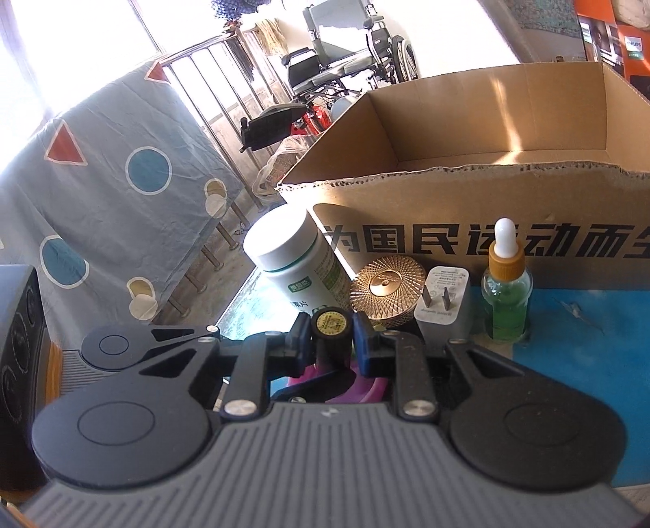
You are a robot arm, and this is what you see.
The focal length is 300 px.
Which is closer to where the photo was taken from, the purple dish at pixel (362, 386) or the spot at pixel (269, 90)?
The purple dish at pixel (362, 386) sits closer.
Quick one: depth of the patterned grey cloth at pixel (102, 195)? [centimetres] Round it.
That's 95 cm.
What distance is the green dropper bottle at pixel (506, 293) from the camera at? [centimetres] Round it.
Roughly 15 cm from the viewpoint.
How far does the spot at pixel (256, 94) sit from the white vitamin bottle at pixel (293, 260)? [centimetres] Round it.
The distance is about 186 cm.
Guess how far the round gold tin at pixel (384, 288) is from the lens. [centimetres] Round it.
21 cm, roughly.
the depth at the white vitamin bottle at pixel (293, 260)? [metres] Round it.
The camera is 0.20 m from the white vitamin bottle at pixel (293, 260).
